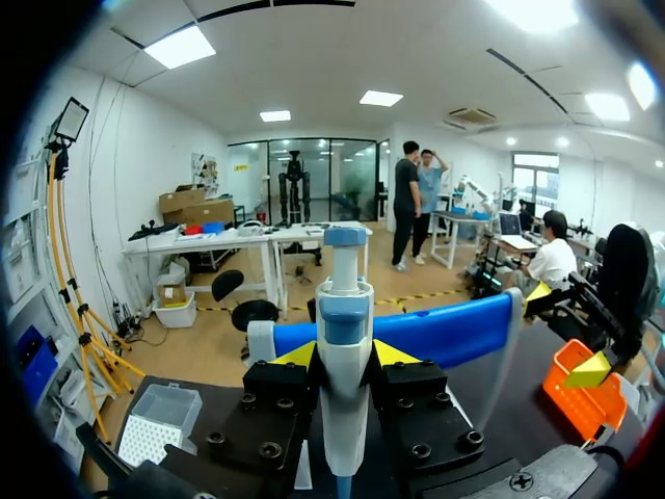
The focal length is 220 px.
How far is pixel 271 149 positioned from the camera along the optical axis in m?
4.98

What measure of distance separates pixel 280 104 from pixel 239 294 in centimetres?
335.1

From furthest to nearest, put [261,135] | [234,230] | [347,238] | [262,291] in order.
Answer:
1. [261,135]
2. [262,291]
3. [234,230]
4. [347,238]

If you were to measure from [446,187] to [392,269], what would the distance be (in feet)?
9.43

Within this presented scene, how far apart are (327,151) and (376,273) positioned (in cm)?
391.9

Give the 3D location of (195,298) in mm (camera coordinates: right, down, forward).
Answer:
(-1647, 435, 2045)

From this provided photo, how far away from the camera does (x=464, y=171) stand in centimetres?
436.4

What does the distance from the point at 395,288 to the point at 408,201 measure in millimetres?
1048

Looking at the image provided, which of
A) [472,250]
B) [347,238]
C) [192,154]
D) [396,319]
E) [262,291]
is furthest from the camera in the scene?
[472,250]

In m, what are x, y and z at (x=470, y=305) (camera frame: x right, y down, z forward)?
(0.132, 0.047, 0.201)

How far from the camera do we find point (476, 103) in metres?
2.31

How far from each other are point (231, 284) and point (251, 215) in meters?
4.68

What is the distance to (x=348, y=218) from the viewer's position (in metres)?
5.94

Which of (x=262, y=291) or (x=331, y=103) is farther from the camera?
(x=331, y=103)

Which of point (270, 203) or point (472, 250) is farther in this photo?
point (270, 203)

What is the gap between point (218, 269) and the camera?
2846mm

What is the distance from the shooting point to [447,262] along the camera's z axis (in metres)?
2.97

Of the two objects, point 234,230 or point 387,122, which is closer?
point 234,230

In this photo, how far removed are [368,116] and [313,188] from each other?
2.33 metres

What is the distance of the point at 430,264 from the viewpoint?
3066mm

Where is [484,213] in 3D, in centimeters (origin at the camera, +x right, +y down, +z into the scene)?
(207.2, -68.0, 271.3)

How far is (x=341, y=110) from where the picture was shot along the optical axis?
368.6cm

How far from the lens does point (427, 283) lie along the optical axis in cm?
251.7
